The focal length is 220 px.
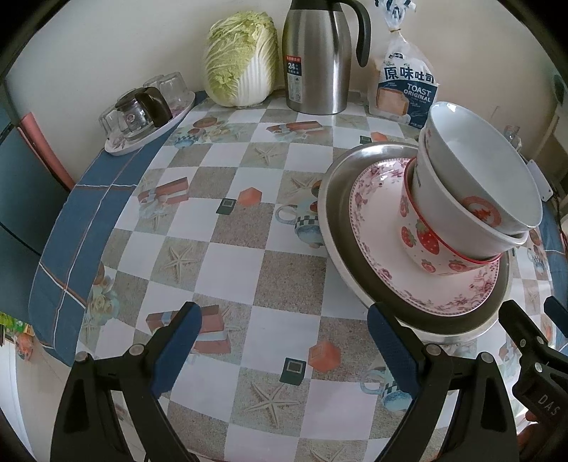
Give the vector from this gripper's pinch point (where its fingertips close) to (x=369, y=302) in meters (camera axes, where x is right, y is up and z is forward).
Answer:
(0.060, -0.006, 0.009)

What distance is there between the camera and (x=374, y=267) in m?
0.154

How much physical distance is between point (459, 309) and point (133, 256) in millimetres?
368

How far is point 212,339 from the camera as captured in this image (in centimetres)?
19.3

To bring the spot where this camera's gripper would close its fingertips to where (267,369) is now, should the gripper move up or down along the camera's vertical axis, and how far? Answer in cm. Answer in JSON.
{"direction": "down", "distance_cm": 8.1}

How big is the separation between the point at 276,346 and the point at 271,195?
17.6 centimetres

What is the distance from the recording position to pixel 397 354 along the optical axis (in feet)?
0.242

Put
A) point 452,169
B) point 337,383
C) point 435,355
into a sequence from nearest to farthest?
point 435,355
point 452,169
point 337,383

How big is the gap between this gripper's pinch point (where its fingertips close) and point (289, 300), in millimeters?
81

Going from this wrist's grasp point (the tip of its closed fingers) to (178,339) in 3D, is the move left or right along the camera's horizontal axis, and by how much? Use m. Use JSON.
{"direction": "left", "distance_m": 0.045}

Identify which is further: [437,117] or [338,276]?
[338,276]

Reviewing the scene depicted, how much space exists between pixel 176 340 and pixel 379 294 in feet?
0.443

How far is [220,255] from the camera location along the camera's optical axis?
0.236 meters

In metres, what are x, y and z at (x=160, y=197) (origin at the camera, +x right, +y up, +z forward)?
(-0.183, 0.069, 0.286)

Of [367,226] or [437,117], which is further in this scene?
[367,226]

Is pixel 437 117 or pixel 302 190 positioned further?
pixel 302 190

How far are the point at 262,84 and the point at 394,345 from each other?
0.435 metres

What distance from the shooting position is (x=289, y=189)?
272mm

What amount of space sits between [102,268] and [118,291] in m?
0.060

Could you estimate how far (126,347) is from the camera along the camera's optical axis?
18.7 cm

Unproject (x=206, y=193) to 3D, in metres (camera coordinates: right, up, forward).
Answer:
(-0.106, 0.070, 0.281)

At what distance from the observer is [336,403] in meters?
0.157

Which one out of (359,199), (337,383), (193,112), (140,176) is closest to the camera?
(337,383)

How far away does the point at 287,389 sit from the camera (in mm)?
167

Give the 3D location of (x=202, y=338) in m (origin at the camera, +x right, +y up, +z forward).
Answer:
(-0.081, -0.094, 0.194)

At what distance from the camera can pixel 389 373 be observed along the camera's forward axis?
0.164 m

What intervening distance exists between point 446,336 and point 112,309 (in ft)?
1.167
